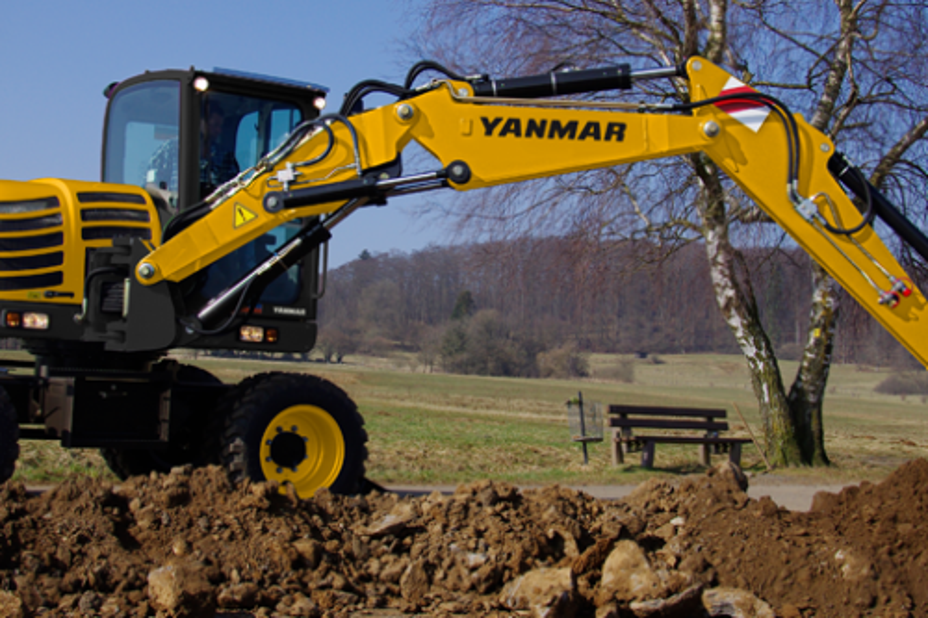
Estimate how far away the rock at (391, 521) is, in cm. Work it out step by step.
Opposite edges: (362, 534), (411, 502)
True size ≈ 39.7 cm
Size in pixels = √((411 - 362)² + (534 - 502)²) = 59 px
Focal length ≈ 910 px
Distance = focal length × true size / size in pixels = 910 × 39.7 / 59 = 612.3 cm
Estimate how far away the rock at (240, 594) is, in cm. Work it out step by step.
Opposite edges: (217, 596), (257, 594)
True size ≈ 22.4 cm
Size in pixels = √((257 - 217)² + (596 - 594)²) = 40 px
Distance = focal length × true size / size in pixels = 910 × 22.4 / 40 = 509.6 cm
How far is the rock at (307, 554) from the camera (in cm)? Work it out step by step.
Opposite edges: (293, 545), (321, 545)
True size ≈ 17.6 cm
Size in pixels = 321 - 293 = 28 px
Distance = focal length × true size / size in pixels = 910 × 17.6 / 28 = 572.0 cm
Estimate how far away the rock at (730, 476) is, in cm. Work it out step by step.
Opposite edges: (708, 468), (748, 487)
True size ≈ 36.2 cm
Size in pixels = √((748 - 708)² + (487 - 468)²) = 44 px
Distance = focal length × true size / size in pixels = 910 × 36.2 / 44 = 748.7 cm
